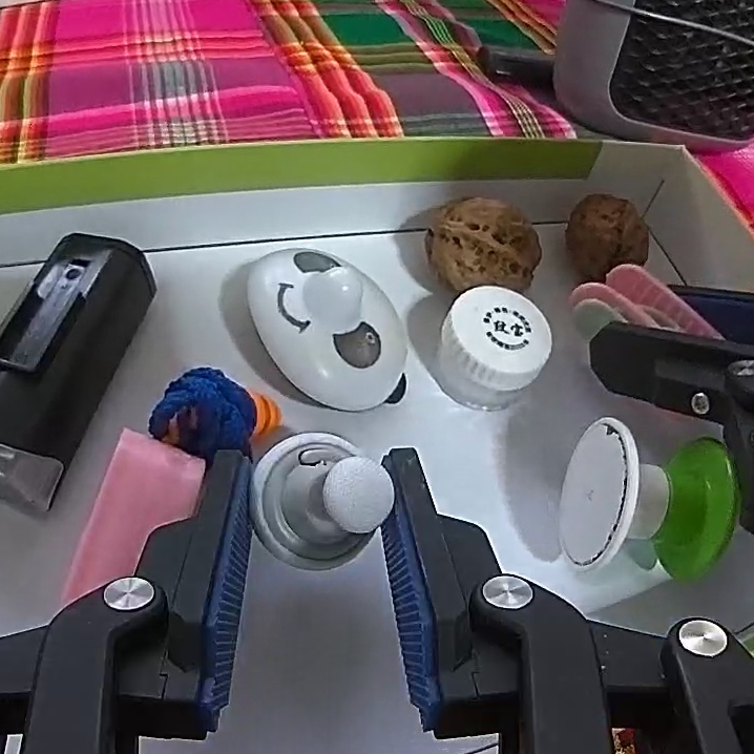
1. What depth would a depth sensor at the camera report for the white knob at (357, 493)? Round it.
0.10 m
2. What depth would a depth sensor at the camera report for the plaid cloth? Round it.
0.27 m
